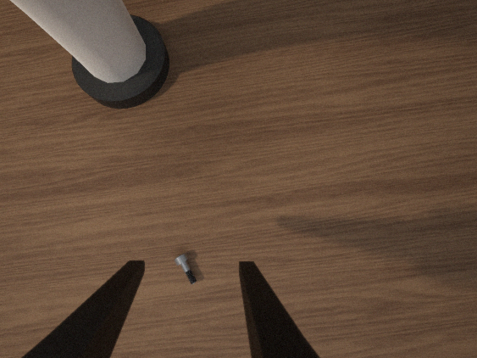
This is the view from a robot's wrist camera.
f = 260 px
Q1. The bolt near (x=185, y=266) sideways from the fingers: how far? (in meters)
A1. 0.011 left

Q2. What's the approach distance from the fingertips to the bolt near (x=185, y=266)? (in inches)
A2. 3.0

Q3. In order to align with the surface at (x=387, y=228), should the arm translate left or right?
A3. right

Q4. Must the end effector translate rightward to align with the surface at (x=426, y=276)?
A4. Yes.

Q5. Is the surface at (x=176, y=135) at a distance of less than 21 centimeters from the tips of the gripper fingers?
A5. Yes.

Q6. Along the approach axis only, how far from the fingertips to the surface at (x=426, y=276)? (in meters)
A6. 0.068

